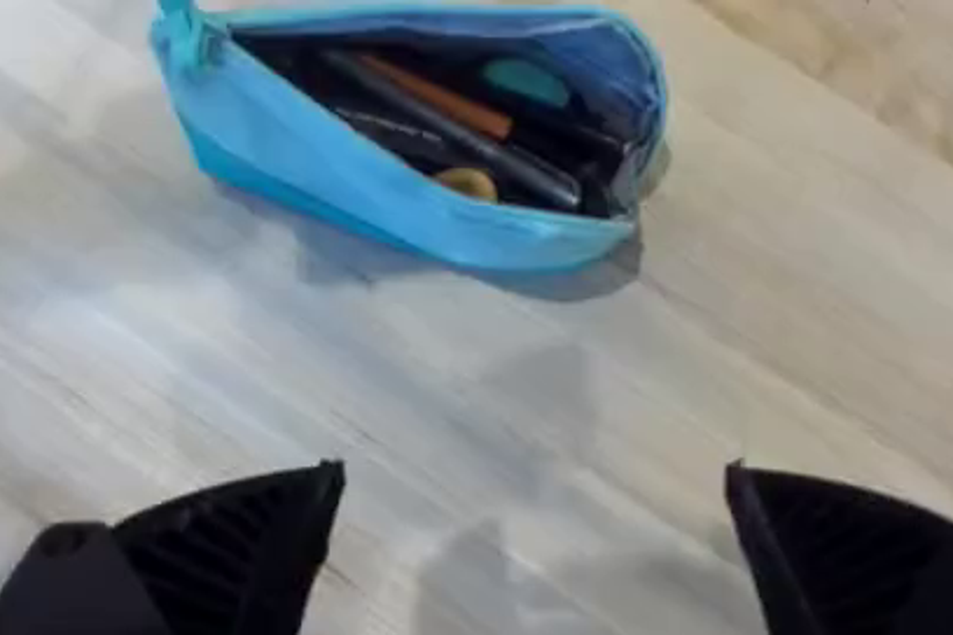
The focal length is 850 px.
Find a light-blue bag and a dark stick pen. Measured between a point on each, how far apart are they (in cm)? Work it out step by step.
Light-blue bag: at (269, 141), depth ≈ 38.3 cm
Dark stick pen: at (533, 173), depth ≈ 39.0 cm
Difference across the image ≈ 11.9 cm
Depth difference = 39.0 − 38.3 = 0.7 cm
Distance = √(difference across the image² + depth difference²) = √(11.9² + 0.7²) = 11.9 cm
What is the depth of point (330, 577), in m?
0.412
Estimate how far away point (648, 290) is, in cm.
42.2
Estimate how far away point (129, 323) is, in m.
0.428
